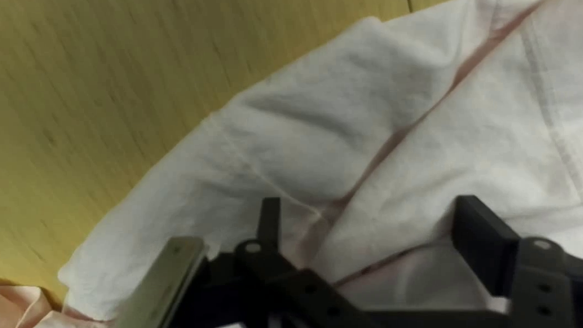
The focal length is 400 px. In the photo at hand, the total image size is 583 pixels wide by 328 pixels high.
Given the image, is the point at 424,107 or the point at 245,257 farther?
the point at 424,107

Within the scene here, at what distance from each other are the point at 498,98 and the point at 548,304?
0.291 feet

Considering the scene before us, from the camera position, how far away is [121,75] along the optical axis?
0.556 feet

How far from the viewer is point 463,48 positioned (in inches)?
6.31

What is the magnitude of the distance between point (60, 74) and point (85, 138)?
2.9cm

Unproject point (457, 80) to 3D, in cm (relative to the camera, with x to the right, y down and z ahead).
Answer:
(6.7, -3.3, 16.2)

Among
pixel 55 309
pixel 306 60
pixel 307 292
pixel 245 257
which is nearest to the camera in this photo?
pixel 307 292

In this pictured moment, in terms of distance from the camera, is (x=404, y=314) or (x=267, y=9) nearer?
(x=404, y=314)

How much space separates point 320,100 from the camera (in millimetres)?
160

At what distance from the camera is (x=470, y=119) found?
0.153 m

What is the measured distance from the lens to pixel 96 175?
19.1 cm

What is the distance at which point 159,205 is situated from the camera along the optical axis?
173 mm

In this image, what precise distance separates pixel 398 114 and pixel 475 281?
2.92 inches

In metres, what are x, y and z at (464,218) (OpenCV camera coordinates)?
(0.067, 0.021, 0.154)

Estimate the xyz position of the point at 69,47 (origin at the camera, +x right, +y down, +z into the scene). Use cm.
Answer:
(-8.8, -4.6, 16.4)

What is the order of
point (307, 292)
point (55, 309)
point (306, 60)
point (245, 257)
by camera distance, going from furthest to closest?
point (55, 309) → point (306, 60) → point (245, 257) → point (307, 292)

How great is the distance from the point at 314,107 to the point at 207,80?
0.154ft

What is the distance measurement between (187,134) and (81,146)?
0.053 m

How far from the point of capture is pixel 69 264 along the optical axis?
0.193 metres

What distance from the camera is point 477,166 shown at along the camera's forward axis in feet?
0.508

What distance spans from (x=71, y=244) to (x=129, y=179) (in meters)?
0.053

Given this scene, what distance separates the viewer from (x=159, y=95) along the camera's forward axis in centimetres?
17.4

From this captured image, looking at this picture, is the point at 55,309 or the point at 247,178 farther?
the point at 55,309
